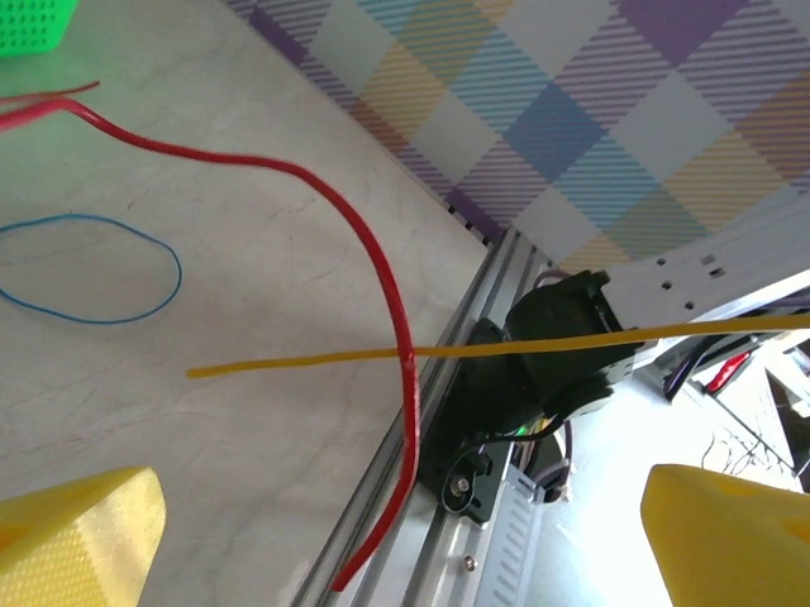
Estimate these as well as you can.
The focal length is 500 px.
EE vertical move in image to aim at the green basket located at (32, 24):
up
axial distance tip to the green basket:
13 inches
the green basket left or right of hand:
left
